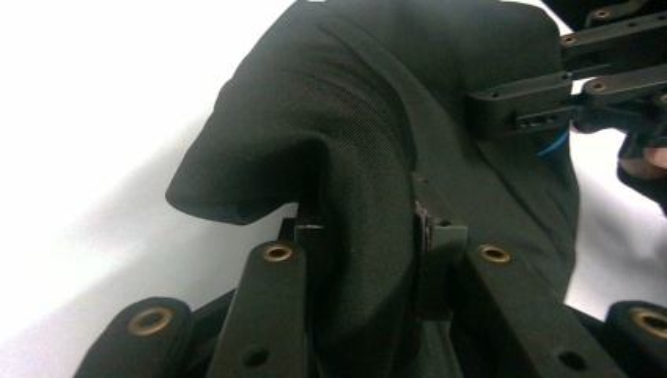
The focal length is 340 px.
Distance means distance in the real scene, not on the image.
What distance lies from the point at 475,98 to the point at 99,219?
0.526ft

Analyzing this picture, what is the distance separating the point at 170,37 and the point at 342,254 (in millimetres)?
178

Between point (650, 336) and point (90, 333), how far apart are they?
152 millimetres

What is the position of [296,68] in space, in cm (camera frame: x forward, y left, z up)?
(9.4, 1.0, 3.3)

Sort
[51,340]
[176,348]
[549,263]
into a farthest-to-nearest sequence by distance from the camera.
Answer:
[549,263]
[51,340]
[176,348]

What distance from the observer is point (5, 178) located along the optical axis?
132mm

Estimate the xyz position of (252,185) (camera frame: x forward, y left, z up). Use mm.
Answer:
(88, 21, 1)

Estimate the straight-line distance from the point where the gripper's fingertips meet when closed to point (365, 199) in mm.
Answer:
36

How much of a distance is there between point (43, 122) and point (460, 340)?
180 millimetres

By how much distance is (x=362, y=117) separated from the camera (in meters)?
0.085

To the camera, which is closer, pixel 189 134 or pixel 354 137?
pixel 354 137

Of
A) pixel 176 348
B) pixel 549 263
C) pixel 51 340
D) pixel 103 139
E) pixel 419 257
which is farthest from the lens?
pixel 549 263

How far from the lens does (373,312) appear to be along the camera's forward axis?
0.230 feet

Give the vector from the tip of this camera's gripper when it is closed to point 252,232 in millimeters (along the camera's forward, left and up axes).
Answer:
(40, 46, -12)

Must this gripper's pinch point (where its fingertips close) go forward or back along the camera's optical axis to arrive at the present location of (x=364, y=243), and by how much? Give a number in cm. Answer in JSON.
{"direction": "back", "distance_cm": 3.9}

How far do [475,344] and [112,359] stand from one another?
6.2cm

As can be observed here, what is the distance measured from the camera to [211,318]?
0.066m

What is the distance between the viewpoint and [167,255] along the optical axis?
0.450 feet

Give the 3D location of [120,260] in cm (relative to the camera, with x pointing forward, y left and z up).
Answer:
(13.1, 8.2, -2.8)

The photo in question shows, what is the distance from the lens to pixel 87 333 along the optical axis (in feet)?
0.386

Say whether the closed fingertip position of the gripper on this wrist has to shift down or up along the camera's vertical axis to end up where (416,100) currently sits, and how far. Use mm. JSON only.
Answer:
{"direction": "up", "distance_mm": 42}

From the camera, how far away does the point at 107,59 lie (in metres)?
0.171

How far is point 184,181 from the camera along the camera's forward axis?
0.089 metres

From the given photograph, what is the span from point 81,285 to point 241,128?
93 mm

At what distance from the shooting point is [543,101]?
14.1 cm

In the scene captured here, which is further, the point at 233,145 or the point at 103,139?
the point at 103,139

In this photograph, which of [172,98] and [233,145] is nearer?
[233,145]
